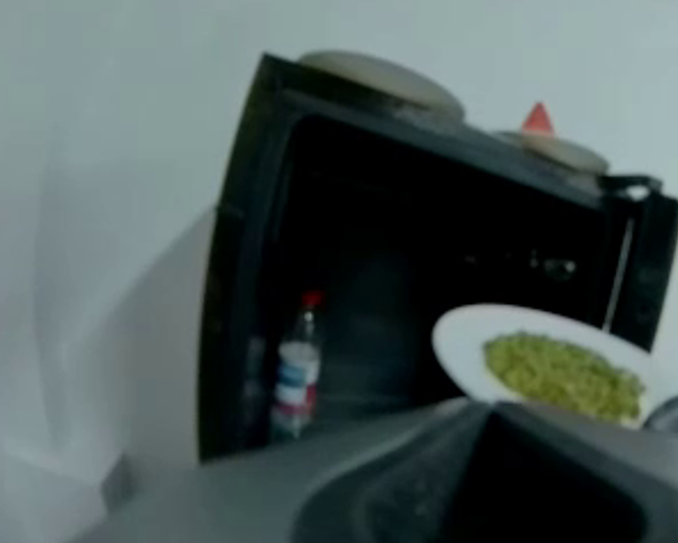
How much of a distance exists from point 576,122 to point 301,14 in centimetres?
59.6

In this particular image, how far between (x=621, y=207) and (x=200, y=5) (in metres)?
0.720

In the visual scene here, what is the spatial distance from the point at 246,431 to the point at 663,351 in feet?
3.593

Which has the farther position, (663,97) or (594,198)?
(663,97)

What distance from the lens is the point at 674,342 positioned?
27.92 inches

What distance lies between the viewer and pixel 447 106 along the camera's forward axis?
0.238 metres

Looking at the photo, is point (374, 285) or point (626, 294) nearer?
point (626, 294)

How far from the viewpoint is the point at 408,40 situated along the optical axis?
546 mm

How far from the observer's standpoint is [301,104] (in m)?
0.234

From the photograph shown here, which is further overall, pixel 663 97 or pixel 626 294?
pixel 663 97

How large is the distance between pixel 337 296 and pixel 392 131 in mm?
371

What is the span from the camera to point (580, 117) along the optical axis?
0.570 m

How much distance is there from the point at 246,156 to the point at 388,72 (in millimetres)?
112

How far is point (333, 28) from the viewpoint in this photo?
0.544 m

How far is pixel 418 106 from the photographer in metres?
0.239

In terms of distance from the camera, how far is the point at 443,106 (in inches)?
9.41

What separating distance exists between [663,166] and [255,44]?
98.9 cm

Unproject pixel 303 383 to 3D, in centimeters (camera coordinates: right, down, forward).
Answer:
(-5.8, 16.7, 54.3)

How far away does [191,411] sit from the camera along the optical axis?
67.6 cm

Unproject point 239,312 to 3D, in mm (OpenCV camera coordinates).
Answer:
(-70, 29, 258)

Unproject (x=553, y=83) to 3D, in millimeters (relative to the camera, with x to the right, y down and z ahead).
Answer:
(417, -401, 556)

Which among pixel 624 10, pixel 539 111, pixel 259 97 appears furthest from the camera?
pixel 624 10

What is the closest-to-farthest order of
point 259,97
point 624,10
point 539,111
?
point 259,97, point 539,111, point 624,10
